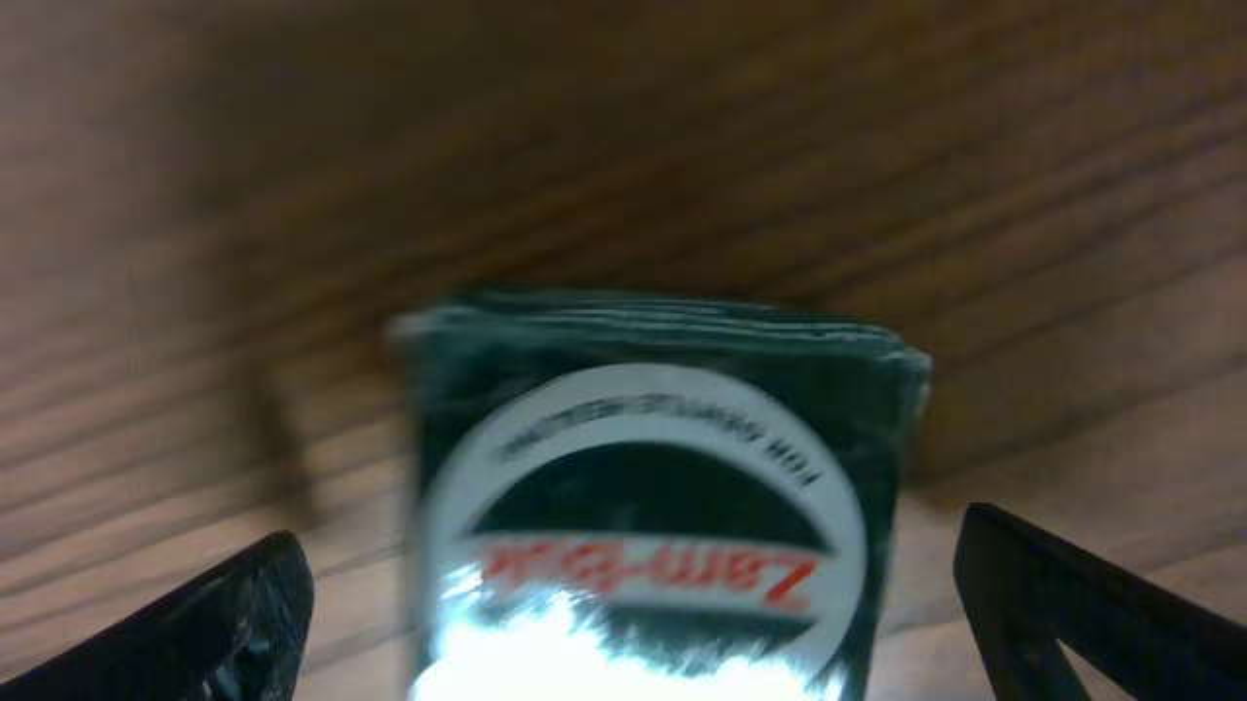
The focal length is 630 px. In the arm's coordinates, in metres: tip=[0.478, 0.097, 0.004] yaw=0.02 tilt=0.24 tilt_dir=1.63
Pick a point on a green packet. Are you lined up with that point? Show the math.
Green packet: at (665, 437)
Where the gripper would land: (616, 579)
Gap right in the picture ≈ 0.006 m
Gap up in the picture ≈ 0.025 m
Picture right, in the arm's axes = (cos(yaw), sin(yaw)) = (cos(0.02), sin(0.02)) = (1.000, 0.020)
Picture up, in the arm's axes = (-sin(yaw), cos(yaw)) = (-0.020, 1.000)
Move = gap right × picture right + gap up × picture up = 0.006 × (1.000, 0.020) + 0.025 × (-0.020, 1.000) = (0.005, 0.025) m
Goal = tip + move = (0.478, 0.097) + (0.005, 0.025) = (0.483, 0.122) m
Distance to move = √(0.005² + 0.025²) = 0.025 m
Lined up (within 0.02 m)? 0.025 ≥ 0.02, so no
